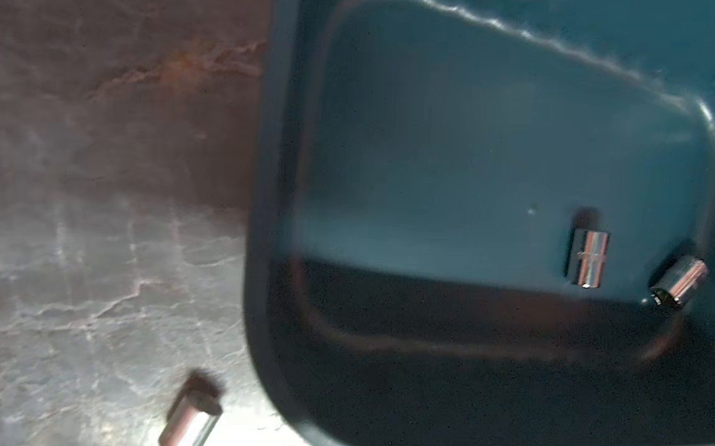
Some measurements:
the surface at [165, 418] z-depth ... 168 mm
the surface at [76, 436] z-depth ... 162 mm
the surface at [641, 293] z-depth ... 211 mm
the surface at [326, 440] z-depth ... 113 mm
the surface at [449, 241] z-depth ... 184 mm
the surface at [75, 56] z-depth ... 154 mm
